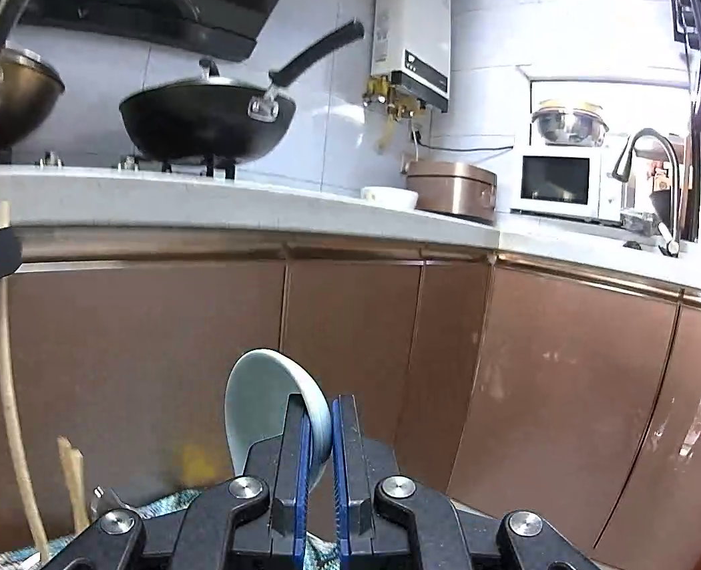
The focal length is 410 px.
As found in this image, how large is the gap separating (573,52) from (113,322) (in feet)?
5.44

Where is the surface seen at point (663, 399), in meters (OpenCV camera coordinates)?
(0.657, 0.226, 0.647)

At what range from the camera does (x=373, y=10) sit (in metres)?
1.29

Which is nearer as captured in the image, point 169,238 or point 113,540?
point 113,540

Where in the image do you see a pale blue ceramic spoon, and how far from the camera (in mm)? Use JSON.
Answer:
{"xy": [264, 400], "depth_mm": 135}

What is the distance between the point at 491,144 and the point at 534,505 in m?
1.25

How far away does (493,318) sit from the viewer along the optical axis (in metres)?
0.93

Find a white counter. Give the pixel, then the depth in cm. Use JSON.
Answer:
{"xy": [111, 193], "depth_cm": 30.2}

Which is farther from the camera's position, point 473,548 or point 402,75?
point 402,75

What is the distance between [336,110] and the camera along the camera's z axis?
4.109 feet

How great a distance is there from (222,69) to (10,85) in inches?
27.24

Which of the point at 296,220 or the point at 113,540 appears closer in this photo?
the point at 113,540

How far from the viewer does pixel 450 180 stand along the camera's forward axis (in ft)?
4.19

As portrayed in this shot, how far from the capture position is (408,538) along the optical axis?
0.07 m

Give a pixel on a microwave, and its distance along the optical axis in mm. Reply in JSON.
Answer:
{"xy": [557, 180], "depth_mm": 1277}

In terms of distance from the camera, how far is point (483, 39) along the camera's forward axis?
4.695ft

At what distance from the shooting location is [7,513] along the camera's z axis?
0.818ft

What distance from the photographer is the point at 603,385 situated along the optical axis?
74.6 centimetres

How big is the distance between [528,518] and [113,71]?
1.02 meters

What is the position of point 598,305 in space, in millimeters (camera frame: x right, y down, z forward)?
(525, 38, 756)
